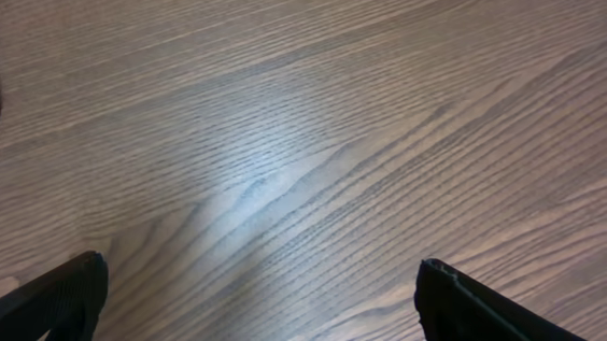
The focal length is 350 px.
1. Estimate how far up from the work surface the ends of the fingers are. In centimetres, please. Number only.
17.5
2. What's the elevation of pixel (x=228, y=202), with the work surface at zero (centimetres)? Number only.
0.0
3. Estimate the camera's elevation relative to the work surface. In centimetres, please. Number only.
27.4
